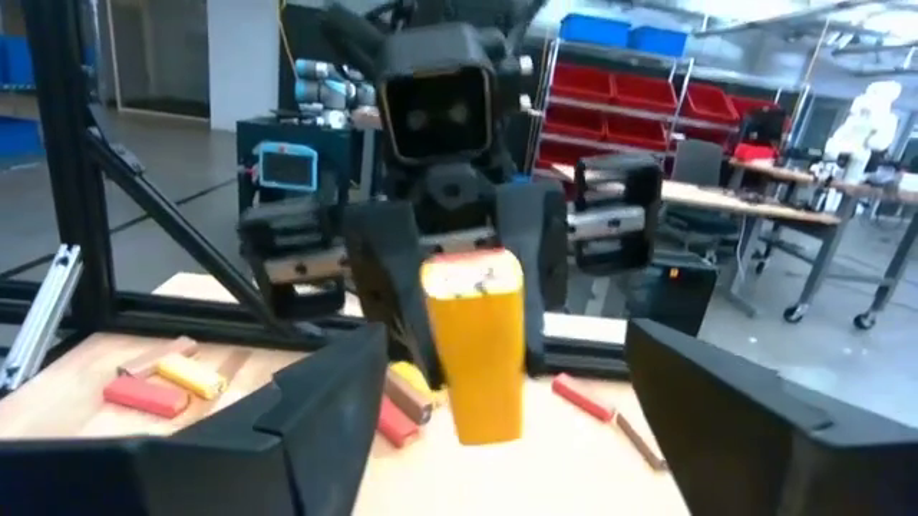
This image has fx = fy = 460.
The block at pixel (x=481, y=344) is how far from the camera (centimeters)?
11.9 cm
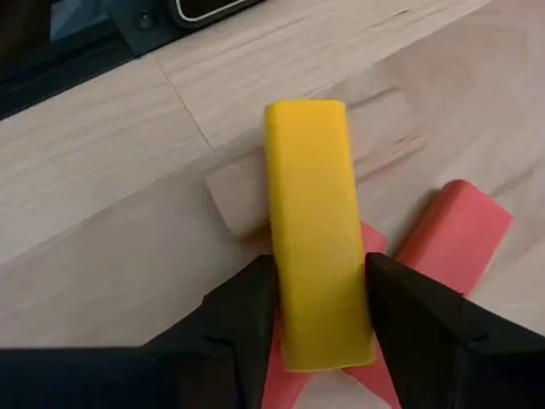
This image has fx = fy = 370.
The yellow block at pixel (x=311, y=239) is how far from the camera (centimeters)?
9.7 cm
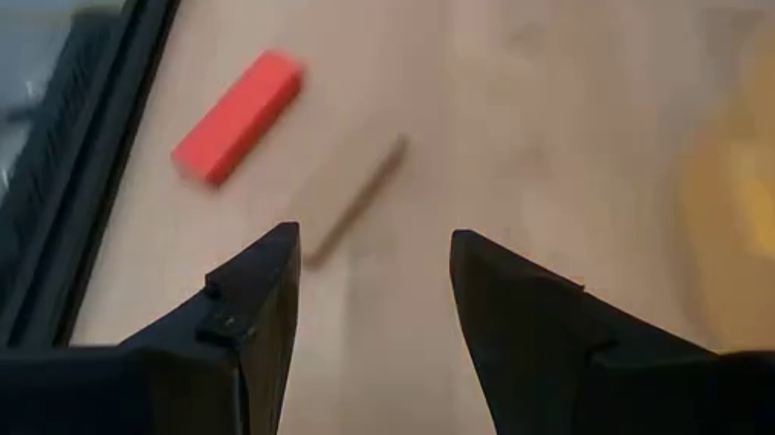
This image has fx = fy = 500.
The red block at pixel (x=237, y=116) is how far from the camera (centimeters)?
23.6 cm
